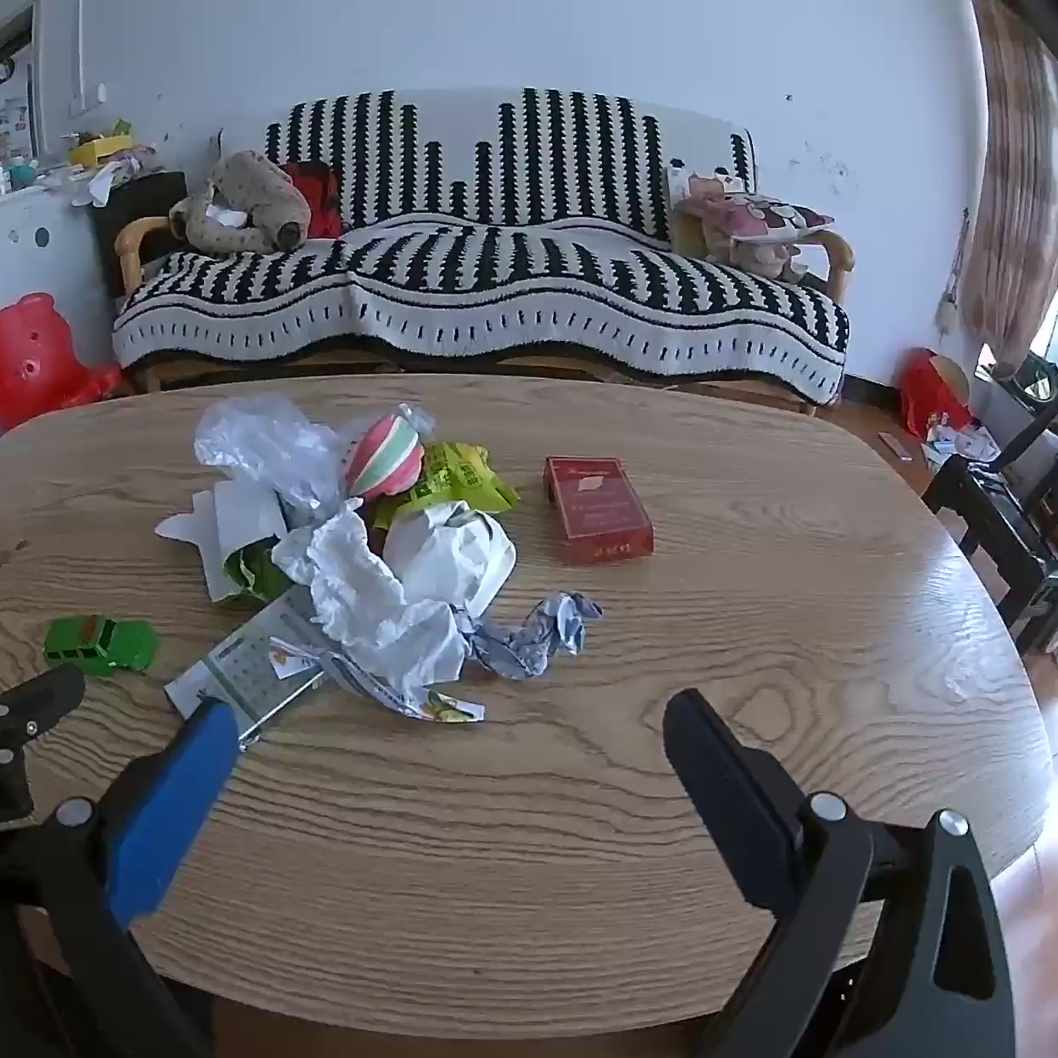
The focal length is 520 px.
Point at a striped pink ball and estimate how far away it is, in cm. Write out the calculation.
Position in the image: (386, 454)
Opposite edges: (371, 427), (394, 494)
Size in the image = √((394 - 371)² + (494 - 427)²) = 71 px
Real size ≈ 4.3 cm
Depth = focal length × real size / size in the image = 520 × 4.3 / 71 = 31.5 cm
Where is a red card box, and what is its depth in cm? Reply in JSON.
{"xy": [598, 509], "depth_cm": 32.6}
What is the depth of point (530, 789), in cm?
21.8
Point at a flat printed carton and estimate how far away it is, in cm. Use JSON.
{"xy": [254, 670], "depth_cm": 25.1}
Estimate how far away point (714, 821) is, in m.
0.079
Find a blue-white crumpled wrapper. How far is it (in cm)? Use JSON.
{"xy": [534, 636], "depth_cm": 24.4}
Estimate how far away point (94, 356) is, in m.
1.342
